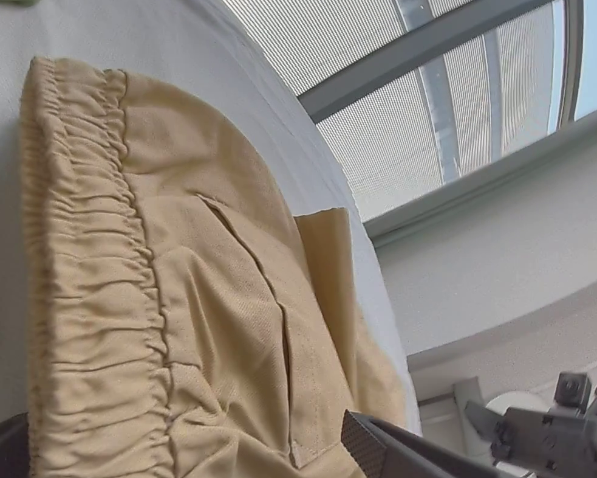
If you stretched a string from the spot at (431, 230) straight to the spot at (249, 382), how long would it be?
A) 3.15 m
B) 1.54 m
C) 2.20 m

C)

Give the 3D distance separating the spot at (299, 149) and the spot at (175, 255).
A) 1.14 m
B) 2.34 m
C) 4.82 m
D) 0.55 m

D)

Which has the lower depth value, the spot at (395, 251) or the spot at (299, 149)?
A) the spot at (299, 149)
B) the spot at (395, 251)

A)

Please compare the spot at (460, 374) and the spot at (326, 50) and say which is nearer to the camera.
A) the spot at (460, 374)
B) the spot at (326, 50)

B)

What distance is the spot at (431, 230) from the camera at?
A) 2.10 m
B) 3.53 m
C) 5.91 m

A)

Checking: how far is the spot at (326, 50) from the spot at (460, 374)?
A) 4.35 m
B) 1.20 m
C) 0.63 m
D) 2.28 m

D)

